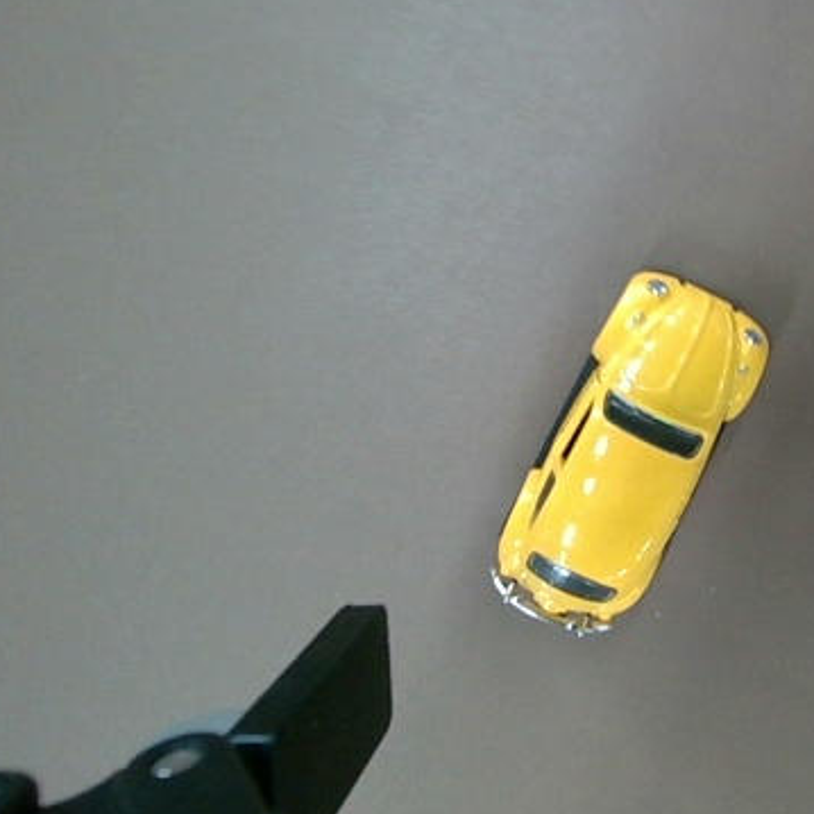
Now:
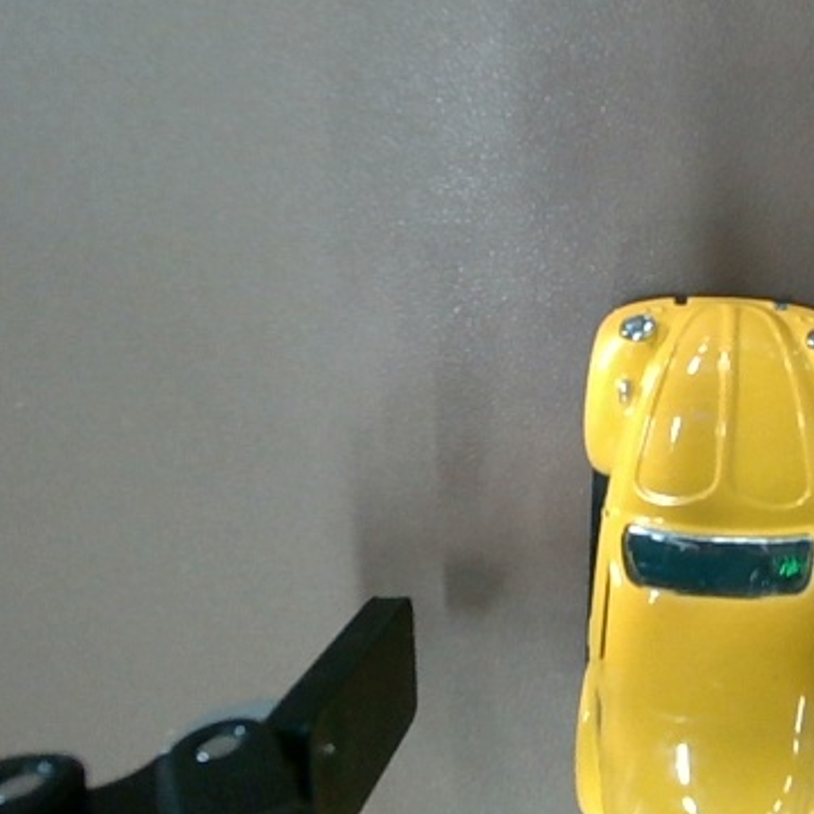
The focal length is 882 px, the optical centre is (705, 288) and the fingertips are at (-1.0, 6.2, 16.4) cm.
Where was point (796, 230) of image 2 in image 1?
[761, 271]
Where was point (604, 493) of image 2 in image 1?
[594, 369]
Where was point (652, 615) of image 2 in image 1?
[606, 439]
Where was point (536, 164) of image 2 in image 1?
[631, 172]
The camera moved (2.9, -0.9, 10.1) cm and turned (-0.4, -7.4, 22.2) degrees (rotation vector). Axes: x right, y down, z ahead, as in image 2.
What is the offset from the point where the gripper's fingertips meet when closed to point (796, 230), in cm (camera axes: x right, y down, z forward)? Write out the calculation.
In image 1: (761, 271)
Lens distortion: small
Corrected for the turn = (761, 271) rotated by (0.4, 7.4, -22.2) degrees = (862, 222)
Parallax in x = 862 - 796 = 66 px
Pixels from centre = 862 - 705 = 157 px
Depth = (focal length · move right - pixels from centre · move ahead) / parallax = (882 · 2.9 - 157 · 10.1) / 66 = (2557.8 - 1585.7) / 66 = 972.1 / 66 = 14.7 cm
Right of the camera = (x - centre x) · depth / focal length = (796 - 705) · 14.7 / 882 = 1.5 cm
Down from the camera = (y - centre y) · depth / focal length = (230 - 288) · 14.7 / 882 = -1.0 cm
From the fingertips = (right, down, depth) - fingertips = (1.5, -1.0, 14.7) - (-1.0, 6.2, 16.4) = (2.5, -7.2, -1.7) cm
Would the fingertips close on that exact spot? no
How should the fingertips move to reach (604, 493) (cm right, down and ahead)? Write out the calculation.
In image 1: (594, 369)
Lens distortion: small
Corrected for the turn = (594, 369) rotated by (0.4, 7.4, -22.2) degrees = (743, 376)
Parallax in x = 743 - 604 = 139 px
Pixels from centre = 743 - 705 = 38 px
Depth = (focal length · move right - pixels from centre · move ahead) / parallax = (882 · 2.9 - 38 · 10.1) / 139 = (2557.8 - 383.8) / 139 = 2174 / 139 = 15.6 cm
Right of the camera = (x - centre x) · depth / focal length = (604 - 705) · 15.6 / 882 = -1.8 cm
Down from the camera = (y - centre y) · depth / focal length = (493 - 288) · 15.6 / 882 = 3.6 cm
From the fingertips = (right, down, depth) - fingertips = (-1.8, 3.6, 15.6) - (-1.0, 6.2, 16.4) = (-0.8, -2.6, -0.8) cm
Would the fingertips close on that exact spot? no
